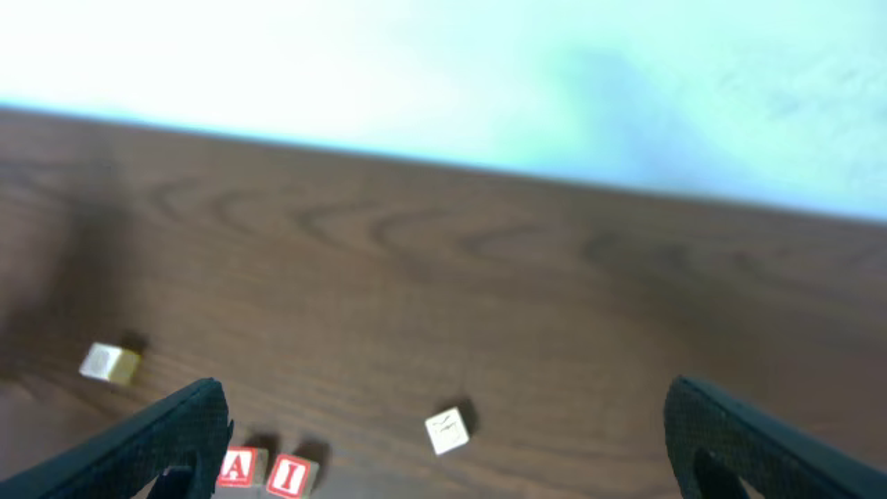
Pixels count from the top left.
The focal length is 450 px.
Keeping the gripper fixed, which way in the image must the cube at x=294, y=473 be moved to line up with it: left or right?
Answer: right
Which side of the cube at x=294, y=473 is the block at x=445, y=424 on in the image, left or right?
Answer: right
Would a 20 inches forward shift leave the gripper's fingertips beyond the cube at x=294, y=473?
Answer: yes
Will the fingertips go beyond the block at x=445, y=424 if the gripper is pushed forward 4 inches?
Answer: no
